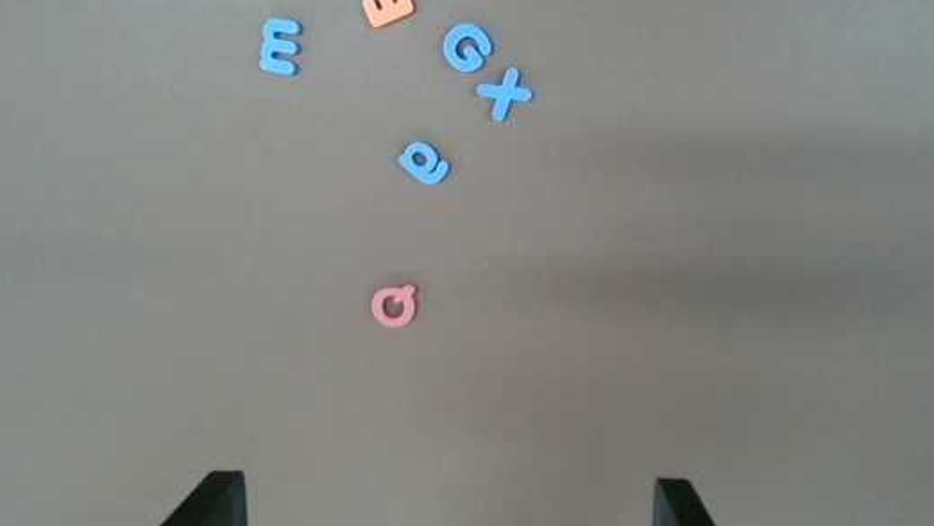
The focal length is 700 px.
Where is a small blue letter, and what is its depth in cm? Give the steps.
Position in the image: (466, 58)
Edge pixels: (450, 30), (483, 63)
Apparent span = √((483 − 450)² + (63 − 30)²) = 47 px
Actual span ≈ 3.2 cm
Distance from the camera = focal length × actual span ÷ apparent span = 700 × 3.2 ÷ 47 = 47.7 cm
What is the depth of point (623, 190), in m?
0.512
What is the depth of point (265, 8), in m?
0.486
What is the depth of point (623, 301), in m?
0.534
